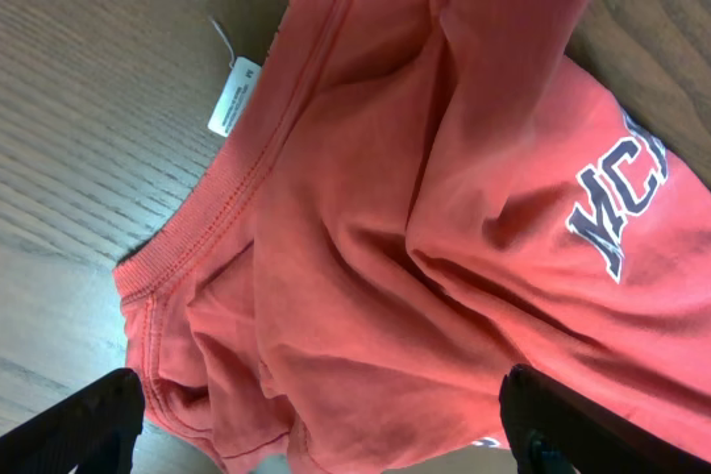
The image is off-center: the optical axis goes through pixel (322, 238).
What translation, in centimetres, carries the fingertip point onto the white tag? Express it along the camera axes: x right, y down, z forward.
(-3.2, -9.9, 7.9)
